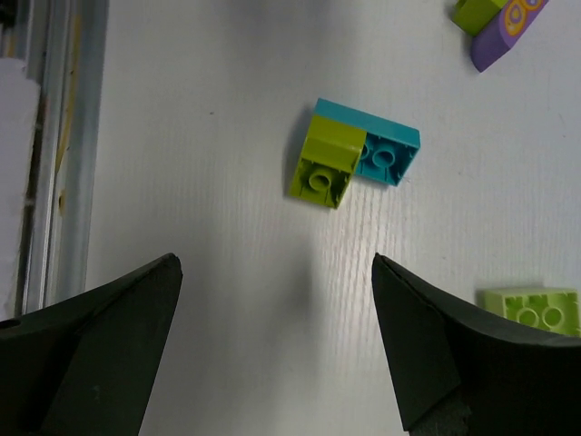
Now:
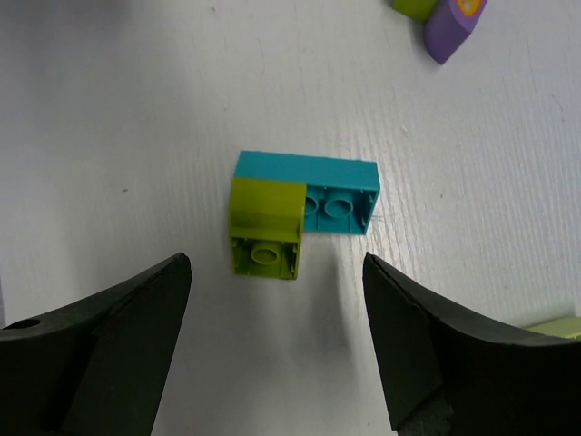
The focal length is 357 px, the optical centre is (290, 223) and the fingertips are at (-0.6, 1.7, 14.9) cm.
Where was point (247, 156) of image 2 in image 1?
[323, 102]
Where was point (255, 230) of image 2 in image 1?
[321, 156]
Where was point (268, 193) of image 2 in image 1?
[337, 130]
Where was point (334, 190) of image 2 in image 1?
[384, 142]
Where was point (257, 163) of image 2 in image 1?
[330, 108]
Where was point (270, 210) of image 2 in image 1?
[337, 142]
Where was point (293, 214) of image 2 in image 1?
[353, 150]
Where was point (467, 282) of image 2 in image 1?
[465, 244]
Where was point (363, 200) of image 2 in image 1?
[402, 157]
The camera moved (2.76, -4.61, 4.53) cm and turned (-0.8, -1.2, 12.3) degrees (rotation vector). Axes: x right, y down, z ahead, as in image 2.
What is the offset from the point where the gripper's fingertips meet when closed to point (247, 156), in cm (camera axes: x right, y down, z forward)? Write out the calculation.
Same point in image 1: (323, 102)
Lens distortion: small
Without the rotation = (323, 102) rotated by (0.8, 1.2, -12.3) degrees = (303, 91)
Disparity in y = 91 − 156 = -65 px
Pixels from centre = 91 − 223 = -132 px
Depth = (focal length × move down − pixels from centre × move ahead) ÷ disparity = (357 × (-4.61) − (-132) × 4.53) ÷ (-65) = (-1645.77 − (-597.96)) ÷ (-65) = -1047.81 ÷ (-65) = 16.1 cm
Right of the camera = (x − centre x) × depth ÷ focal length = (247 − 290) × 16.1 ÷ 357 = -1.9 cm
Down from the camera = (y − centre y) × depth ÷ focal length = (156 − 223) × 16.1 ÷ 357 = -3.0 cm
Offset = (right, down, depth) − fingertips = (-1.9, -3.0, 16.1) − (-0.6, 1.7, 14.9) = (-1.3, -4.7, 1.2) cm
Would the fingertips close on that exact spot? no
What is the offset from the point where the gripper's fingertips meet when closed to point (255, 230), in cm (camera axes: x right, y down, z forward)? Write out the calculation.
Same point in image 1: (321, 156)
Lens distortion: small
Without the rotation = (321, 156) rotated by (0.8, 1.2, -12.3) degrees = (313, 145)
Disparity in y = 145 − 230 = -85 px
Pixels from centre = 145 − 223 = -78 px
Depth = (focal length × move down − pixels from centre × move ahead) ÷ disparity = (357 × (-4.61) − (-78) × 4.53) ÷ (-85) = (-1645.77 − (-353.34)) ÷ (-85) = -1292.43 ÷ (-85) = 15.2 cm
Right of the camera = (x − centre x) × depth ÷ focal length = (255 − 290) × 15.2 ÷ 357 = -1.5 cm
Down from the camera = (y − centre y) × depth ÷ focal length = (230 − 223) × 15.2 ÷ 357 = 0.3 cm
Offset = (right, down, depth) − fingertips = (-1.5, 0.3, 15.2) − (-0.6, 1.7, 14.9) = (-0.9, -1.4, 0.3) cm
Would the fingertips close on that exact spot? maybe
